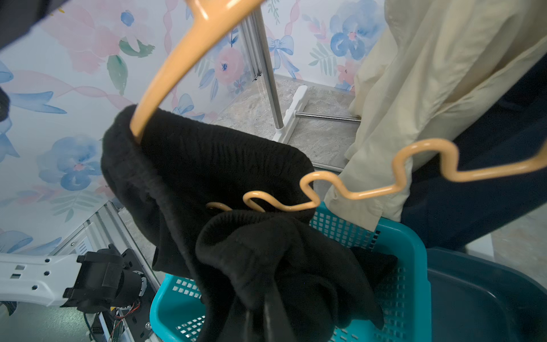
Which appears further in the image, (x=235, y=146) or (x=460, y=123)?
(x=460, y=123)

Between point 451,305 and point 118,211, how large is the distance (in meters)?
0.796

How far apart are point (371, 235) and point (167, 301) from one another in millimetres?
347

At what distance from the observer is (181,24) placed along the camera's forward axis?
0.568 meters

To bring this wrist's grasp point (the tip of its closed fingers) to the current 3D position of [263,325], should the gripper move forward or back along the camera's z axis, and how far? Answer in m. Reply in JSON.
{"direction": "back", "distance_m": 0.034}

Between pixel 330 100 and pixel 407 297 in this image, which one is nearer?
pixel 407 297

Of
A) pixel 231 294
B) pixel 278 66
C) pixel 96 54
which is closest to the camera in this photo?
pixel 231 294

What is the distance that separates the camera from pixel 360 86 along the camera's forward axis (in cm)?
44.8

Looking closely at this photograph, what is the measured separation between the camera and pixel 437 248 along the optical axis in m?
0.287

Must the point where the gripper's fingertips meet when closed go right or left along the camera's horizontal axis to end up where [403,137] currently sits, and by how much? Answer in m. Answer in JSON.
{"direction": "right", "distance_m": 0.120}

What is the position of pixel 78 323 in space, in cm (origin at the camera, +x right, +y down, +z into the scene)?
(-39.8, 31.1, 41.7)

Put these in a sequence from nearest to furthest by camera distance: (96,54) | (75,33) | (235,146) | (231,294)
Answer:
(231,294) → (235,146) → (75,33) → (96,54)

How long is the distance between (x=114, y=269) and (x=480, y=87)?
520mm

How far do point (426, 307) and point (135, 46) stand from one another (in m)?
0.750

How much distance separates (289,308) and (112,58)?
2.078ft

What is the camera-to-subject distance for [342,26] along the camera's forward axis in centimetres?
52.7

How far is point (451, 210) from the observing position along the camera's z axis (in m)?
0.201

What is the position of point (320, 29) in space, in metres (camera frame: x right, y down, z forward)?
(0.175, -0.393, 0.570)

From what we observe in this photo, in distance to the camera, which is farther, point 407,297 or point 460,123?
point 407,297

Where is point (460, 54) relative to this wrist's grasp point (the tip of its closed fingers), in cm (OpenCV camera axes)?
(11.6, -11.4, 1.7)

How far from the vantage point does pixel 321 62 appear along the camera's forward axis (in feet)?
2.080

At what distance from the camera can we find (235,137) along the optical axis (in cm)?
11.6

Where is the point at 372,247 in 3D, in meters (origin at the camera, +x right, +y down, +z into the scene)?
(0.189, 0.122, 0.327)

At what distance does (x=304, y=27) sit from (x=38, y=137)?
0.748 metres

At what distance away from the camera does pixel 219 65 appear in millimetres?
717

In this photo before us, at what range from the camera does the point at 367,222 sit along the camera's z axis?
290 millimetres

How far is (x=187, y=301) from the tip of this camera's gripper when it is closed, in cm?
32.8
